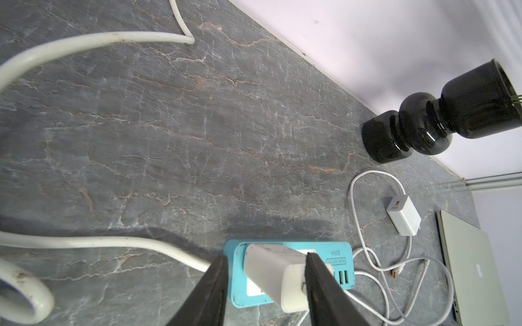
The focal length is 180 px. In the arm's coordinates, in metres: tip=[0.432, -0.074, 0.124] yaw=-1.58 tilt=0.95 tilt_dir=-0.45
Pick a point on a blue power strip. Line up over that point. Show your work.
Blue power strip: at (245, 294)
Spot straight below the gripper: (208, 250)
Error right in the picture: about 0.027 m
Error up in the picture: about -0.033 m
Picture right, in the arm's axes = (cos(yaw), sin(yaw)) = (cos(-1.58), sin(-1.58)) = (-0.009, -1.000)
Picture up, in the arm's axes = (-sin(yaw), cos(yaw)) = (1.000, -0.009)
Move = error right * picture right + error up * picture up = 0.027 * (-0.009, -1.000) + (-0.033) * (1.000, -0.009) = (-0.033, -0.027) m
Target = tip + move = (0.432, -0.074) + (-0.033, -0.027) = (0.399, -0.101) m
Distance to move = sqrt((-0.033)^2 + (-0.027)^2) = 0.043 m
Lined up already (within 0.02 m)? 0.043 >= 0.02, so no
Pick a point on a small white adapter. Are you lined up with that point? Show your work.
Small white adapter: at (401, 211)
Spot straight below the gripper: (208, 250)
Error right in the picture: about 0.325 m
Error up in the picture: about 0.047 m
Picture right, in the arm's axes = (cos(yaw), sin(yaw)) = (cos(-1.58), sin(-1.58)) = (-0.009, -1.000)
Picture up, in the arm's axes = (-sin(yaw), cos(yaw)) = (1.000, -0.009)
Move = error right * picture right + error up * picture up = 0.325 * (-0.009, -1.000) + 0.047 * (1.000, -0.009) = (0.044, -0.325) m
Target = tip + move = (0.432, -0.074) + (0.044, -0.325) = (0.476, -0.399) m
Distance to move = sqrt(0.044^2 + (-0.325)^2) = 0.328 m
Lined up (within 0.02 m)? 0.328 >= 0.02, so no
